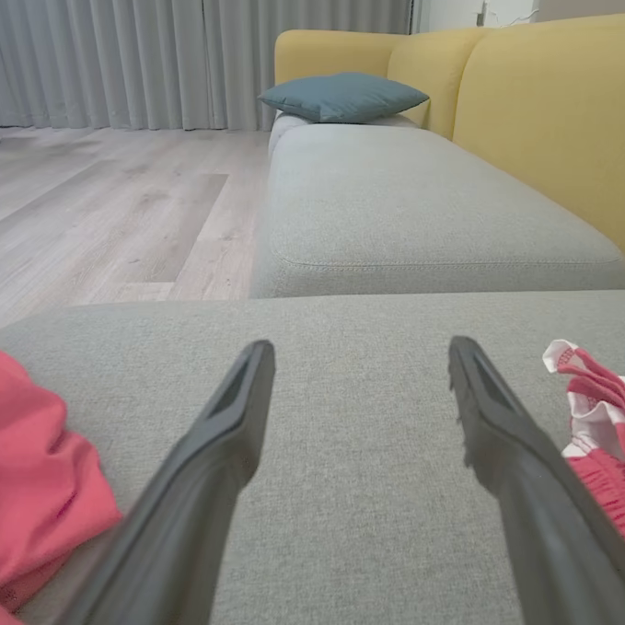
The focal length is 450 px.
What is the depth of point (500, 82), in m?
1.191
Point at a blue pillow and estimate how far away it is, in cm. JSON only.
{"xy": [348, 97], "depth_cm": 156.1}
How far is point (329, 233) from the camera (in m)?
0.628
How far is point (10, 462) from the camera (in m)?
0.209
